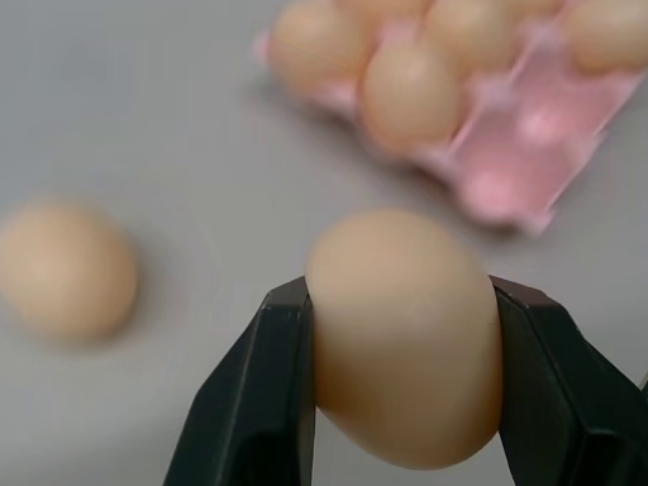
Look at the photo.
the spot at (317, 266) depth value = 9.1 centimetres.
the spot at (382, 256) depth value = 8.5 centimetres.
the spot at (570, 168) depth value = 18.8 centimetres.
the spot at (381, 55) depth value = 19.1 centimetres.
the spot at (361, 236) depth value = 9.0 centimetres.
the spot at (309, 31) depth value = 19.2 centimetres.
